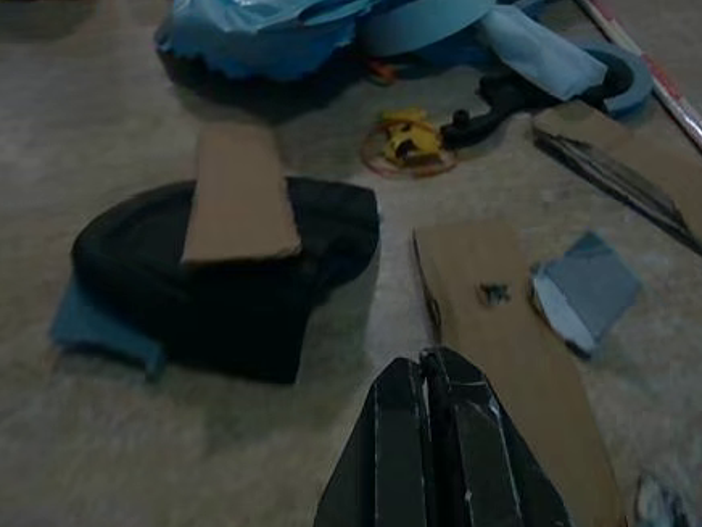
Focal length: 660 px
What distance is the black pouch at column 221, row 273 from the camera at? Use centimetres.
23.3 cm
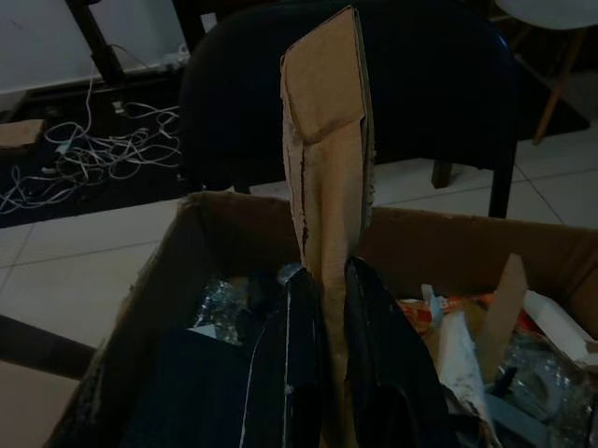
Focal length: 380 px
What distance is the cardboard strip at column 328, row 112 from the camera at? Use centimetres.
12.7 cm
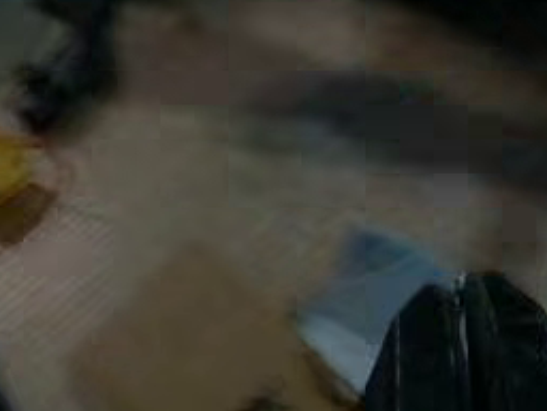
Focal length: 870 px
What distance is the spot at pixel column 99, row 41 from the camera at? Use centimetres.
26.8 cm
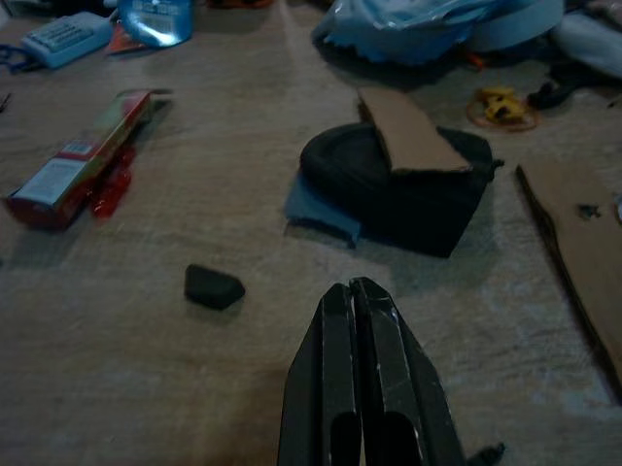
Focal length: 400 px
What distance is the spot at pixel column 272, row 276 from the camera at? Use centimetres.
22.0 cm
